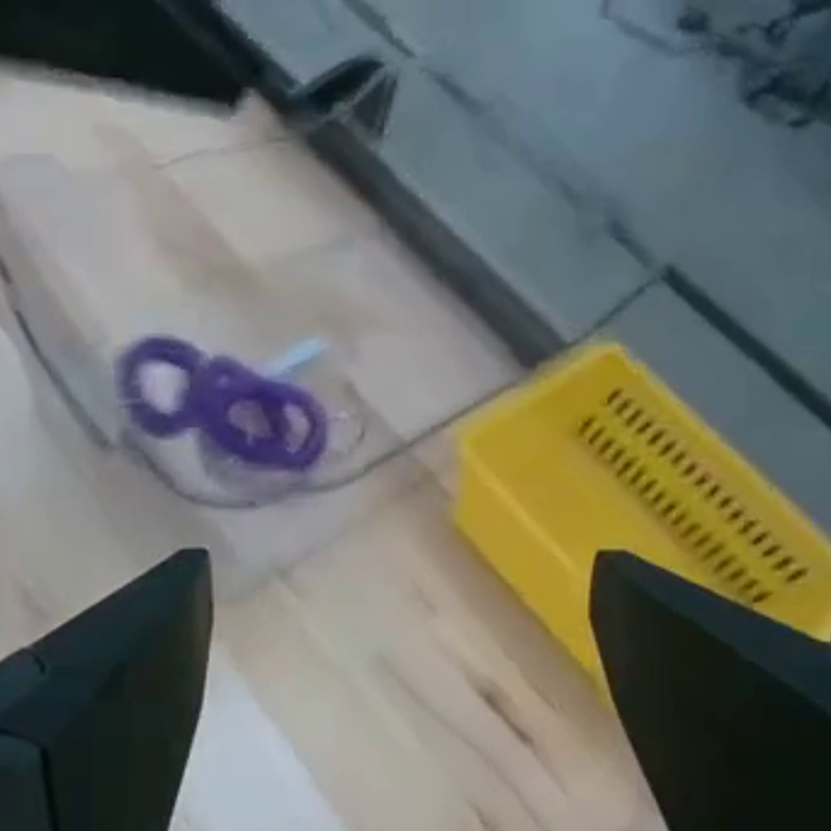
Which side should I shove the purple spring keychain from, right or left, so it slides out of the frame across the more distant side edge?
left
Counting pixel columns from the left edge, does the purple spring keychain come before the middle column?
yes
